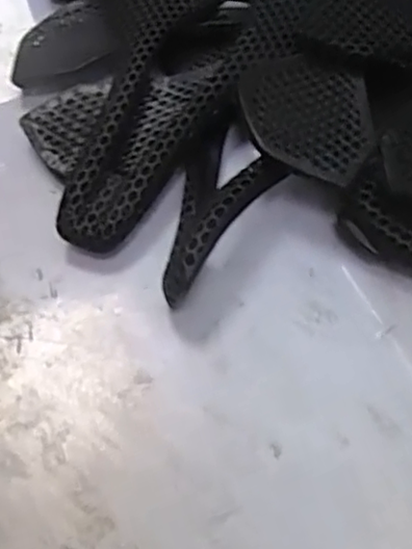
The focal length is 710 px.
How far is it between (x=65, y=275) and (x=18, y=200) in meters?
0.056

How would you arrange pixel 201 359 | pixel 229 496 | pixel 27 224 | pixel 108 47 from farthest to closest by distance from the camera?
1. pixel 108 47
2. pixel 27 224
3. pixel 201 359
4. pixel 229 496

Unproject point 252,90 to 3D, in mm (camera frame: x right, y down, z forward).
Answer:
(25, -98, 368)

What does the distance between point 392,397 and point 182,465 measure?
0.097 meters

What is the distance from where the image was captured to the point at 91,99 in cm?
39.9

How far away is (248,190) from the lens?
342 mm

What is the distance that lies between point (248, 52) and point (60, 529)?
0.260m

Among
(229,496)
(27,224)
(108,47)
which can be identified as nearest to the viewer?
(229,496)

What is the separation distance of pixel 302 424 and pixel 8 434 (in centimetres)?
12.6

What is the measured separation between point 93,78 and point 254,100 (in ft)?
0.330

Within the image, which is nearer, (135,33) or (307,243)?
(307,243)

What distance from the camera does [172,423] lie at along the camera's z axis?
0.323 m

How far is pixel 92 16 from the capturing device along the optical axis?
0.441 m

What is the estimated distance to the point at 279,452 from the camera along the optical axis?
312 mm

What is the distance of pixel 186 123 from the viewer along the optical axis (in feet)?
1.226

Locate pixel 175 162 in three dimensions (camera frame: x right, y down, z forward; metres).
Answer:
(-0.016, -0.060, 0.372)

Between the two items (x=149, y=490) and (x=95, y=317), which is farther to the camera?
(x=95, y=317)

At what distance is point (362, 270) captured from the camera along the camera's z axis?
0.358 m

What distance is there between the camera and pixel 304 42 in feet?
1.250

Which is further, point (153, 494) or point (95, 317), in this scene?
point (95, 317)

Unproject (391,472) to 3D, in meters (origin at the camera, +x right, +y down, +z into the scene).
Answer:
(0.078, 0.082, 0.306)

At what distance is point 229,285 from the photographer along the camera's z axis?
35.6 cm

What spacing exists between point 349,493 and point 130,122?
0.704 feet
